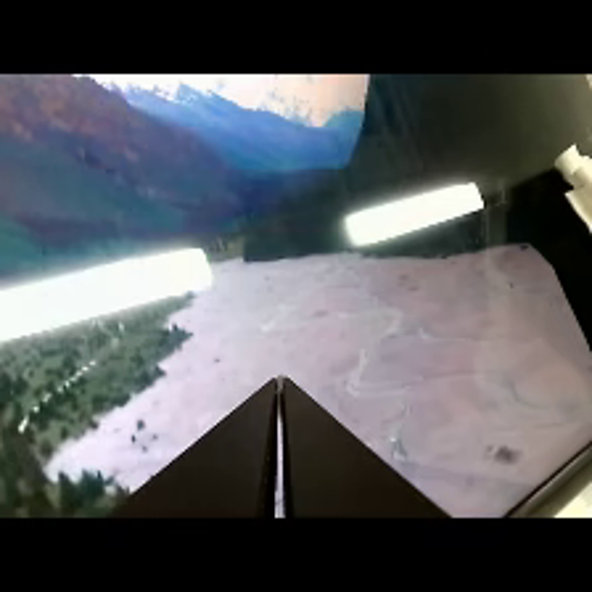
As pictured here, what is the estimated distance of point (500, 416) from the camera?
722mm

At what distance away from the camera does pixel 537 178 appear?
86.1 cm

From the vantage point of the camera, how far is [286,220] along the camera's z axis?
1.979ft

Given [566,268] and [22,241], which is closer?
[22,241]

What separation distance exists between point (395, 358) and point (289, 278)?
144 mm

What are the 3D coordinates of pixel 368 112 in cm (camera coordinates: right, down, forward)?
(10.2, -21.4, 69.9)

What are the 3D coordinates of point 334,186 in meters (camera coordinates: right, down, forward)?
(0.059, -0.123, 0.648)

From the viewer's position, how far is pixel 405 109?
73.4cm

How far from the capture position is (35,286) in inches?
18.03

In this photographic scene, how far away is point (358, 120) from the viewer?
687 mm

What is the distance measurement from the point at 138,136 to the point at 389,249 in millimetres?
287

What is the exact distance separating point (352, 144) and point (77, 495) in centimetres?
44.2

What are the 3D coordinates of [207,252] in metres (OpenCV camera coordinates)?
(-0.059, -0.047, 0.546)

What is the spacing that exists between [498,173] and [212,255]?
446 mm

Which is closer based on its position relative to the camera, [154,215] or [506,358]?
[154,215]

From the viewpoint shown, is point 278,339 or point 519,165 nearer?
point 278,339

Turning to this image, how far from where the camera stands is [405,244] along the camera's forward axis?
690mm

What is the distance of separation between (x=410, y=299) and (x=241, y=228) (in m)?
0.211

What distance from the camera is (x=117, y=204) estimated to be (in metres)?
0.510

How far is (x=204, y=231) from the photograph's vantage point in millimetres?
549

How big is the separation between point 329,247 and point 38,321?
29.0 centimetres
